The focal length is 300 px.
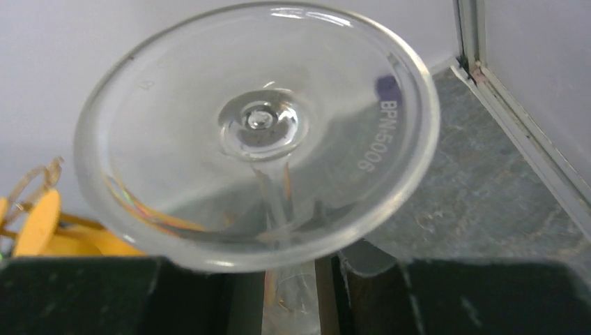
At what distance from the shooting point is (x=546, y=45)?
1.044 feet

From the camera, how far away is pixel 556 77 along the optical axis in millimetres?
325

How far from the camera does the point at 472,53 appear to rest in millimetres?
492

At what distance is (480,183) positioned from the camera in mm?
408

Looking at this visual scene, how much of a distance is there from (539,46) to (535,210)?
7.50 inches

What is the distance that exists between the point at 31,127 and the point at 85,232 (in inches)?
12.99

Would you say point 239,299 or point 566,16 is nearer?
point 239,299

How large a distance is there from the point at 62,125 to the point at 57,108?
4.0 cm

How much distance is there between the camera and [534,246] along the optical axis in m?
0.351

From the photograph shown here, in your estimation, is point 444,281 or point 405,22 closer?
point 444,281

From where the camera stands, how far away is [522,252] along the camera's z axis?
0.354m

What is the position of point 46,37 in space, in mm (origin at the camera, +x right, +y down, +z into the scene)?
(-328, -173, 395)

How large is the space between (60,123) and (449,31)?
665 millimetres

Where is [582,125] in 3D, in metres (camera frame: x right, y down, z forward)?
(0.309, -0.046, 0.320)

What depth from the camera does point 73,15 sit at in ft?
1.241

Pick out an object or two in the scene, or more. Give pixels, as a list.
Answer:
- clear wine glass [258, 133]

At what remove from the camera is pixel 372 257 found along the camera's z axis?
3.00 inches

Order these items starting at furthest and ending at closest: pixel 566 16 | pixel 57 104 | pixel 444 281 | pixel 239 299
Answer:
pixel 57 104 → pixel 566 16 → pixel 239 299 → pixel 444 281
